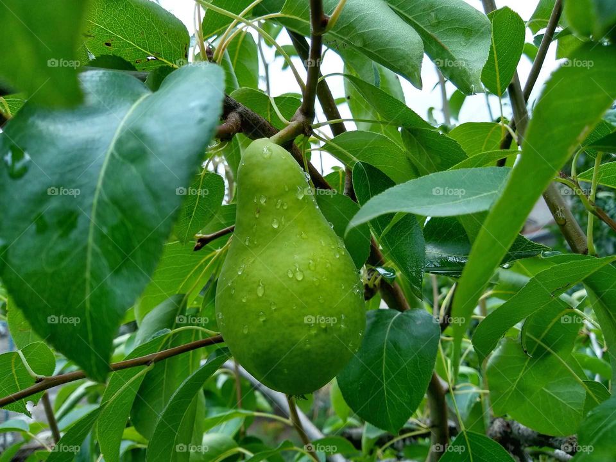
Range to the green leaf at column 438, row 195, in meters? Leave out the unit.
0.263
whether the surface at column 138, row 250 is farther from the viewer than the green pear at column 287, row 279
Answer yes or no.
No.
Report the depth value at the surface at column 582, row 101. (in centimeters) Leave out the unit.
22.4
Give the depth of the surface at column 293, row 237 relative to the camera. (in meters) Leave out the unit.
0.319
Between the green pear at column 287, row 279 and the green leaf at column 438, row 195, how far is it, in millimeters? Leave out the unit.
71
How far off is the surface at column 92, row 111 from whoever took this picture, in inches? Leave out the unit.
10.3
